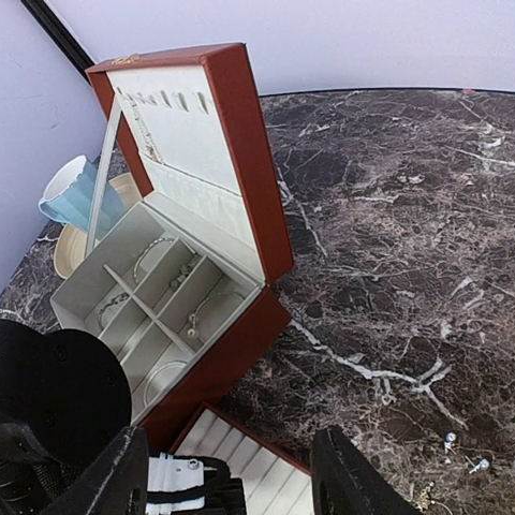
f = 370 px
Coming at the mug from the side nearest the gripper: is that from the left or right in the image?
right
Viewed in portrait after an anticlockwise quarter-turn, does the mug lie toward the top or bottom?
bottom
